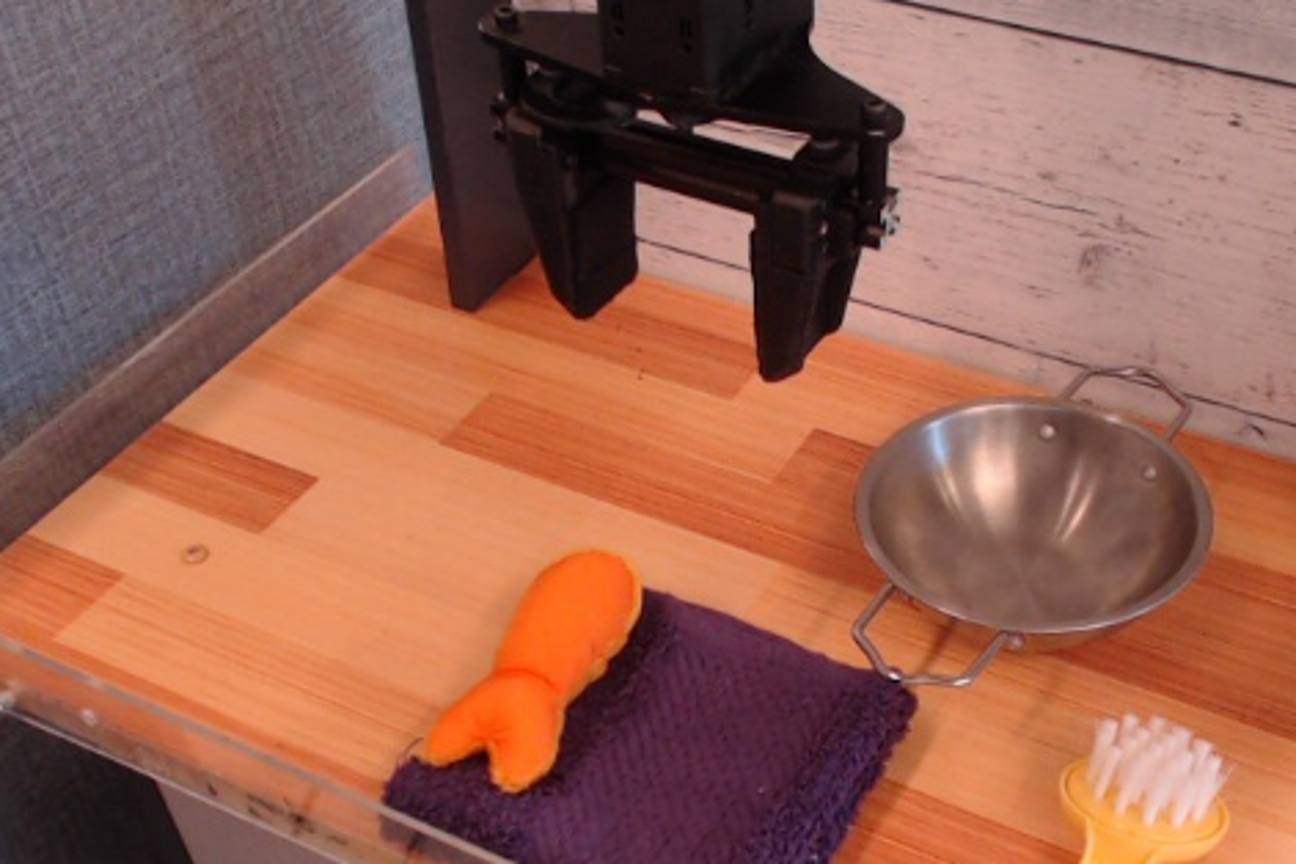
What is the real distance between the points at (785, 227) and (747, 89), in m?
0.030
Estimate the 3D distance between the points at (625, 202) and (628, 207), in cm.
0.2
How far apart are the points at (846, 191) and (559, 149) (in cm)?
6.8
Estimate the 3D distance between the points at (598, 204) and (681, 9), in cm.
7.0
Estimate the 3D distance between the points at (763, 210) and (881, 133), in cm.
3.1
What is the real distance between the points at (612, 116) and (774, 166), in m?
0.044
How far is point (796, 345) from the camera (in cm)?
37.8
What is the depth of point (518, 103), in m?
0.379
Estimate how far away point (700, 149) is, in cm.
37.1
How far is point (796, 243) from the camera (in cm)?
35.7
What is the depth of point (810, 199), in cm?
35.0
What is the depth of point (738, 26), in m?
0.347
